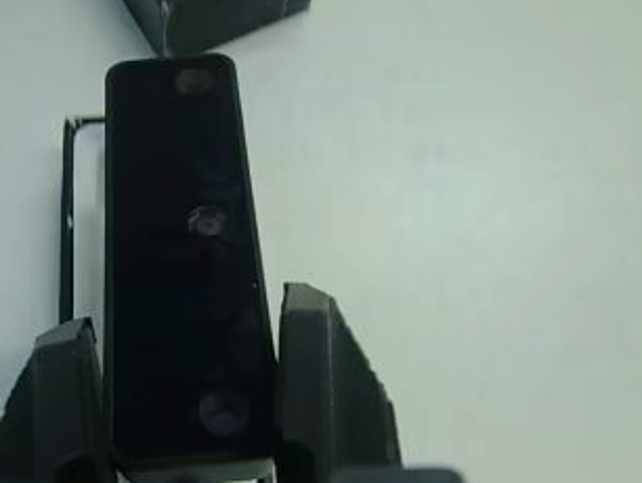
How far is the surface at <340, 427> from where the picture was taken? Reply in plain English.
=> In this image, the depth of the surface at <340, 427> is roughly 7.8 cm.
Can you tell how far the surface at <571, 383> is from the camera? Reply in plain English.
=> The surface at <571, 383> has a depth from the camera of 18.1 cm.
Which is the far one, the surface at <502, 150> or the surface at <567, 444>? Reply in plain English.
=> Checking the surface at <502, 150> against the surface at <567, 444>, the farther from the camera turns out to be the surface at <502, 150>.
What's the 3D distance the surface at <567, 444> to the surface at <502, 150>? Reply in plain English.
=> The straight-line distance between the surface at <567, 444> and the surface at <502, 150> is 9.0 cm.
From where this photo was taken, how far away is the surface at <286, 213>? Reply in plain English.
=> The surface at <286, 213> sits 18.9 cm from the camera.
What's the depth of the surface at <613, 183> in this frame? Reply in plain English.
=> The distance between the lens and the surface at <613, 183> is 21.3 cm.
What depth would a depth sensor at the camera report for the surface at <584, 250>? Reply in plain English.
=> The depth of the surface at <584, 250> is 20.0 cm.
